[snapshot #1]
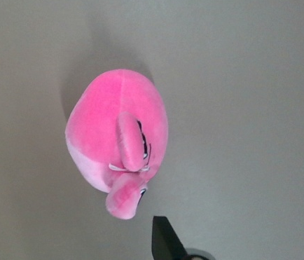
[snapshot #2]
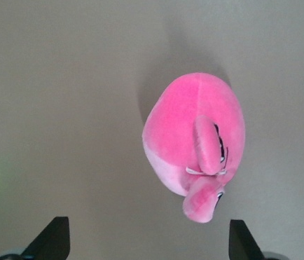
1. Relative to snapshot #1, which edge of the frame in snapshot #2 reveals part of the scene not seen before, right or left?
Left.
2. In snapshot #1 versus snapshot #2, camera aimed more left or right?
Right.
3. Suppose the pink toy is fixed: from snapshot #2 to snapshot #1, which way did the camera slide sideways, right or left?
Right.
